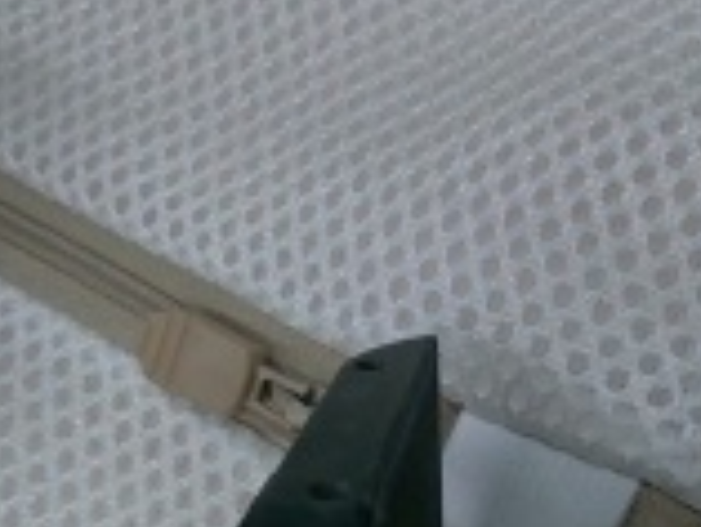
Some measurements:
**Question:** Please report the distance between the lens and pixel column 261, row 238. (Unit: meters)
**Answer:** I'd estimate 0.129 m.

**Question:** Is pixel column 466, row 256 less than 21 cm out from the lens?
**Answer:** yes

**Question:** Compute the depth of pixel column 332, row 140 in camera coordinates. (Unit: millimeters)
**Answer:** Roughly 131 mm.

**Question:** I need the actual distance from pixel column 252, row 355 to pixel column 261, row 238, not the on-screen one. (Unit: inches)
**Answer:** Straight line: 0.7 in.

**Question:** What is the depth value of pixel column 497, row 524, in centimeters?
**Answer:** About 10.1 cm from the camera.

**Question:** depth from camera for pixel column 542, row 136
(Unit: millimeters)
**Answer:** The camera is 115 mm from pixel column 542, row 136.

